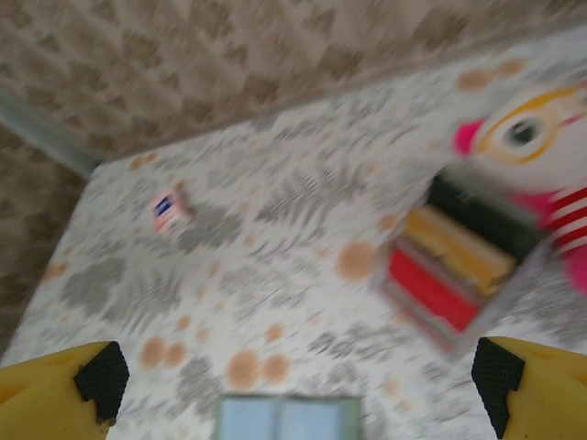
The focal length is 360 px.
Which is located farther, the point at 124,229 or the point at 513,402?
the point at 124,229

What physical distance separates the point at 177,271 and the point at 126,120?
0.38m

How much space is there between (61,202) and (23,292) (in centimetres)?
20.6

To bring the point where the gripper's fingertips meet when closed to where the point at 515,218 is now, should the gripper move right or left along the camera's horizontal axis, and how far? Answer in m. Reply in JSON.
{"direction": "right", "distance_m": 0.160}

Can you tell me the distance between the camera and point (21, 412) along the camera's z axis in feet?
0.20

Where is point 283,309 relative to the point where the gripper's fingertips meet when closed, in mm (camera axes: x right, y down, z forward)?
(-15, 66, 311)

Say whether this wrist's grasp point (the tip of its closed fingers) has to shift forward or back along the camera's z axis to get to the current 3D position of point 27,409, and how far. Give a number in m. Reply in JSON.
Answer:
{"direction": "back", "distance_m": 0.032}

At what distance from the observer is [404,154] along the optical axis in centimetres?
43.2

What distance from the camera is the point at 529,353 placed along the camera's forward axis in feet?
0.26

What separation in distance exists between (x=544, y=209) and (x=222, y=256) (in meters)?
0.37

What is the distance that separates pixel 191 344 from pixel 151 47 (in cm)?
44.9

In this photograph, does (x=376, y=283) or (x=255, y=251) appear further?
(x=255, y=251)

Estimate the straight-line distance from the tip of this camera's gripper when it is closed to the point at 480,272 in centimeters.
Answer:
23.0

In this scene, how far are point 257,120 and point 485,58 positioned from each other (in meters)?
0.34

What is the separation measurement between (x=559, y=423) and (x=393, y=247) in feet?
0.87

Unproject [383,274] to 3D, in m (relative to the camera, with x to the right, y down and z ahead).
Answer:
(0.090, 0.057, 0.370)

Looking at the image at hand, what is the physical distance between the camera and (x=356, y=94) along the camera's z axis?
1.703 ft

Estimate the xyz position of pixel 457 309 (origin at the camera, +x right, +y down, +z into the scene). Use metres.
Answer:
(0.125, 0.070, 0.276)

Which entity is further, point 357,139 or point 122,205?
point 122,205

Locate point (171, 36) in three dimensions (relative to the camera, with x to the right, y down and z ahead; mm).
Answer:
(-186, -275, 532)

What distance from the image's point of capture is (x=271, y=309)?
1.350 feet

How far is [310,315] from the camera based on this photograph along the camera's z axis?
0.39m

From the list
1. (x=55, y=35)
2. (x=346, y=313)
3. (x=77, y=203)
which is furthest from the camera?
(x=77, y=203)

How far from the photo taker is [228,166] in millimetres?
576

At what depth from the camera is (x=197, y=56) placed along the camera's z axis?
0.56 metres

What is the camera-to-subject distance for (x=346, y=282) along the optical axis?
0.39 meters

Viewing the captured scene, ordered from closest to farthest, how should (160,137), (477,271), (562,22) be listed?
(477,271)
(562,22)
(160,137)
